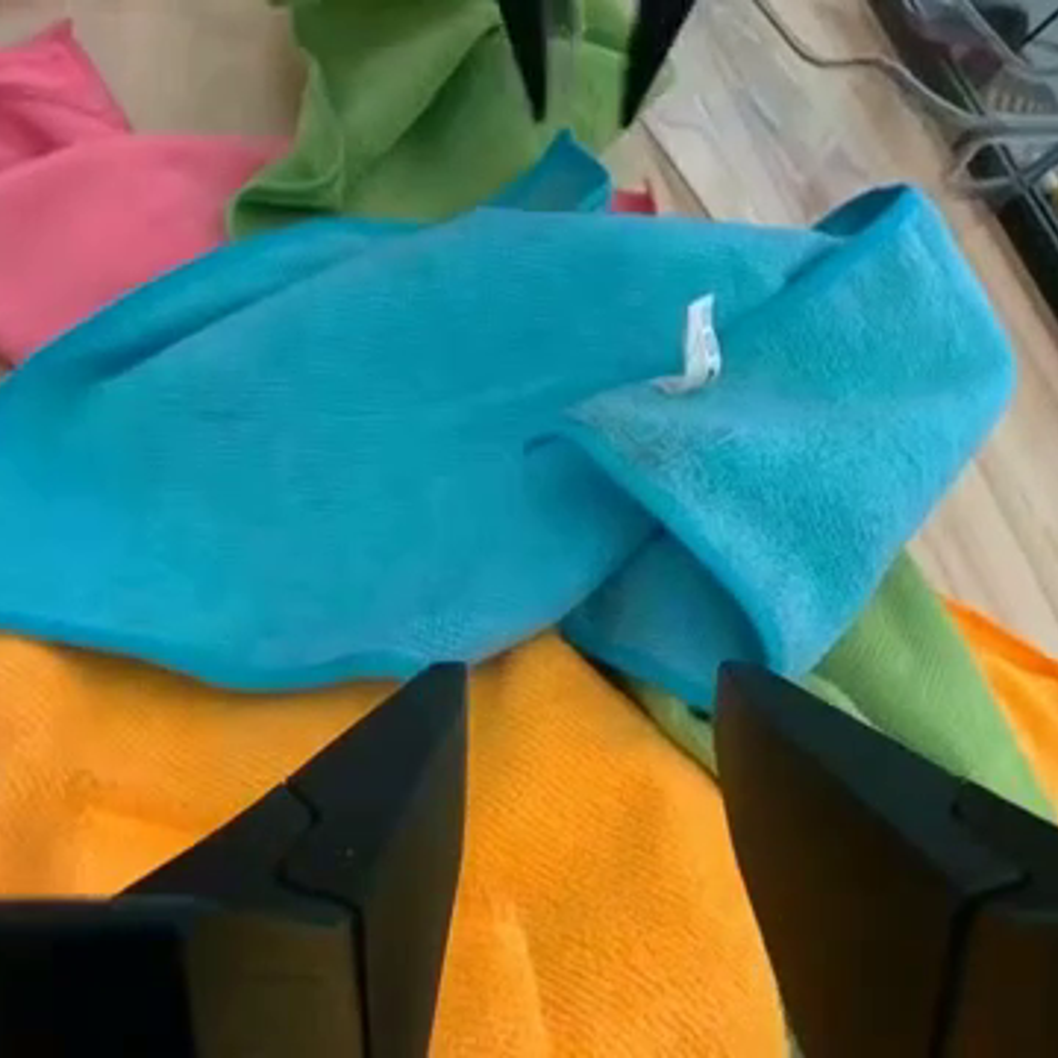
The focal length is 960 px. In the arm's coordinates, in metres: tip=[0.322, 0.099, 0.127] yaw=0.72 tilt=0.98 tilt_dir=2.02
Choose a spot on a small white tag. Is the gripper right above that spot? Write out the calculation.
Small white tag: at (692, 348)
Spot straight below the gripper: (328, 924)
Offset right in the picture ≈ 0.049 m
Offset up in the picture ≈ 0.112 m
Picture right, in the arm's axes = (cos(yaw), sin(yaw)) = (cos(0.72), sin(0.72)) = (0.752, 0.659)
Picture up, in the arm's axes = (-sin(yaw), cos(yaw)) = (-0.659, 0.752)
Move = offset right × picture right + offset up × picture up = 0.049 × (0.752, 0.659) + 0.112 × (-0.659, 0.752) = (-0.037, 0.117) m
Target = tip + move = (0.322, 0.099) + (-0.037, 0.117) = (0.285, 0.216) m
Length of the move = √((-0.037)² + 0.117²) = 0.123 m
Lined up (within 0.02 m)? 0.123 ≥ 0.02, so no
